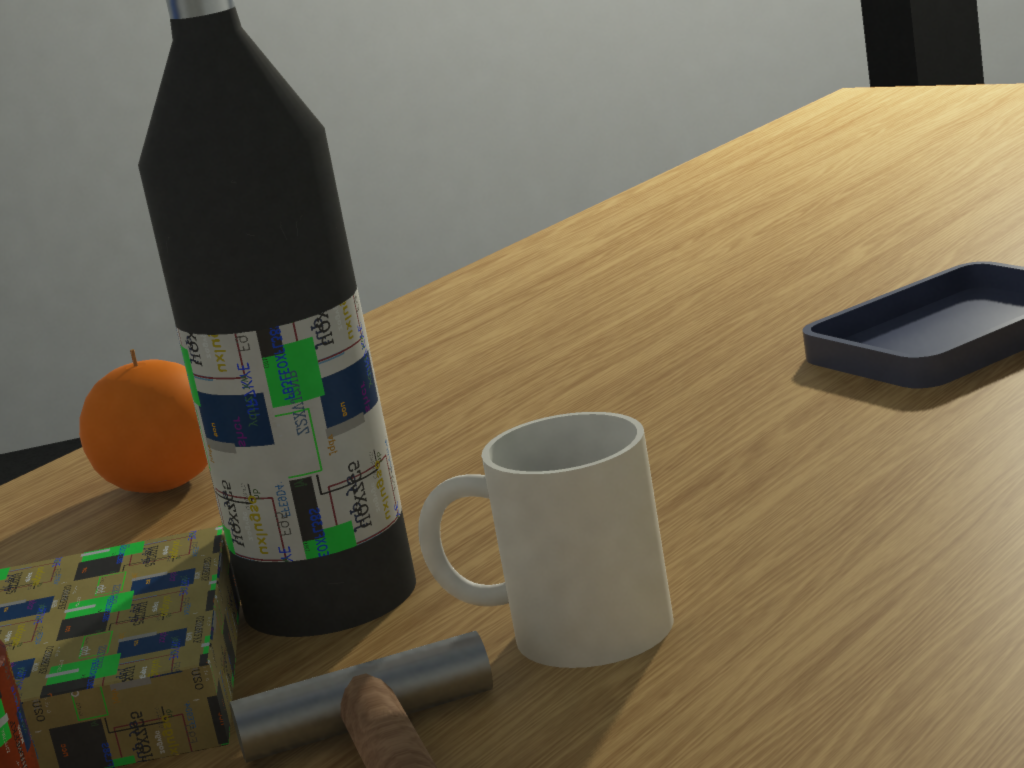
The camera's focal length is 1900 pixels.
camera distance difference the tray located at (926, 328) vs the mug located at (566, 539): 14.4 in
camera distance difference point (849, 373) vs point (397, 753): 15.7 in
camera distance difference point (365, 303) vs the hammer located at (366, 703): 123.3 in
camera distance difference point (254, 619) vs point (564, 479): 4.8 in
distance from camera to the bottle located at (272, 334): 34.2 in
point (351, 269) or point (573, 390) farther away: Point (573, 390)
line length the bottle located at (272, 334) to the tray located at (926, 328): 19.1 in
